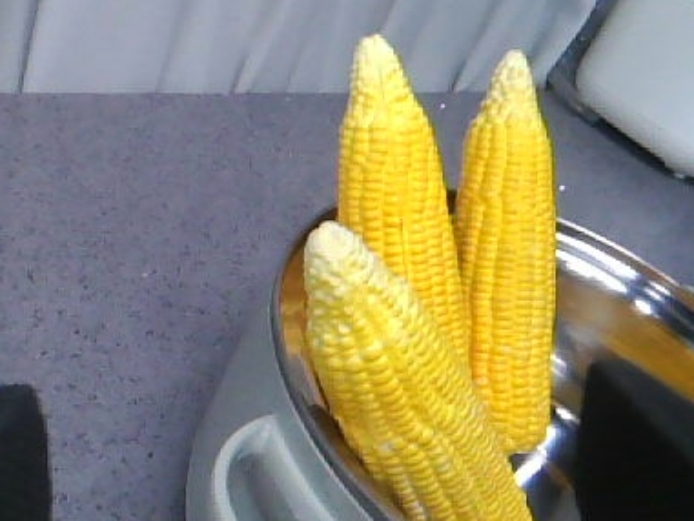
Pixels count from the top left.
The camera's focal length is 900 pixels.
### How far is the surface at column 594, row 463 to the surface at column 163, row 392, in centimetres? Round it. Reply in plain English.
The 3D distance between the surface at column 594, row 463 and the surface at column 163, row 392 comes to 38cm.

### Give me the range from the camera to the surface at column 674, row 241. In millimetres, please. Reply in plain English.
In camera coordinates, the surface at column 674, row 241 has a depth of 813mm.

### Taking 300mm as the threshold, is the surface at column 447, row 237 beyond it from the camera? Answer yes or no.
Yes.

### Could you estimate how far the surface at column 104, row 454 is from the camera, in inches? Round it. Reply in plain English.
The surface at column 104, row 454 is at a depth of 17in.

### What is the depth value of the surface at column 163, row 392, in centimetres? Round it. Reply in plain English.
The surface at column 163, row 392 has a depth from the camera of 46cm.

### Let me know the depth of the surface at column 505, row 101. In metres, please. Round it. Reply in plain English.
In this image, the depth of the surface at column 505, row 101 is roughly 0.41m.

